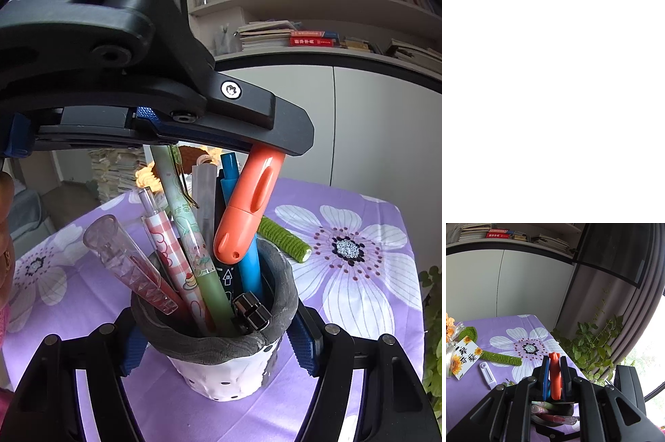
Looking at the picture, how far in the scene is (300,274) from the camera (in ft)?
0.690

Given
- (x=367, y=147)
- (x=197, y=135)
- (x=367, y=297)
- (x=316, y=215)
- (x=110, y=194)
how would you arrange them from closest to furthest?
(x=197, y=135), (x=367, y=297), (x=316, y=215), (x=367, y=147), (x=110, y=194)

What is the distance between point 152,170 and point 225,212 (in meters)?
0.401

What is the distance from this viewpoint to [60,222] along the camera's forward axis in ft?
5.560

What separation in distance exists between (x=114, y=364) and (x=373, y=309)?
21.5 centimetres

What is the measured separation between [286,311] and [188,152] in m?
0.394

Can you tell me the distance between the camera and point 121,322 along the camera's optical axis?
3.11 inches

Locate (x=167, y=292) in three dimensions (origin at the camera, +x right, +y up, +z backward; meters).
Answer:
(-0.022, -0.029, -0.079)

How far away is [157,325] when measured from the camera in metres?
0.069

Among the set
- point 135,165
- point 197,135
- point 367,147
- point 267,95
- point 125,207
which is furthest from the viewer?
point 135,165

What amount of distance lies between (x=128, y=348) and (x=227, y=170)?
8.6cm

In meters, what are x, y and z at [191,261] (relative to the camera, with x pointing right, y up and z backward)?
(-0.013, -0.018, -0.090)

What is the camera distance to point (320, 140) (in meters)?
0.545

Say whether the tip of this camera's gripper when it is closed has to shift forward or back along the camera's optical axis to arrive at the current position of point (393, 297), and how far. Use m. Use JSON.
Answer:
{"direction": "forward", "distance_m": 0.030}

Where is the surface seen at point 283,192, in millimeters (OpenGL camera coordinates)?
(122, 57, -396)

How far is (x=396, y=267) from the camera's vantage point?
190 millimetres

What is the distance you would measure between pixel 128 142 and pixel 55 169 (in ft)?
13.492

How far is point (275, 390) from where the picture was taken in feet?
0.357

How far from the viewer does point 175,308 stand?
0.276 feet

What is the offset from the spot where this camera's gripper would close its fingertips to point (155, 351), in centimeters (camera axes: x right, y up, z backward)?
(-5.5, -6.4, -1.6)

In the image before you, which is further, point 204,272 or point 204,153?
point 204,153

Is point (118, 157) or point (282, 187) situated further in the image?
point (118, 157)

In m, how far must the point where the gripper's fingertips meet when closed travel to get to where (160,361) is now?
0.084

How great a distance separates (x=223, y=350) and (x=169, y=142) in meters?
0.081

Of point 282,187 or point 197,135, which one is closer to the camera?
point 197,135

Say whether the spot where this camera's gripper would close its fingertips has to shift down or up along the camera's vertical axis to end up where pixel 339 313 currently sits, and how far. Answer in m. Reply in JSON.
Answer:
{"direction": "down", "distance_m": 0.041}

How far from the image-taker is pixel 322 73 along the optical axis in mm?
435
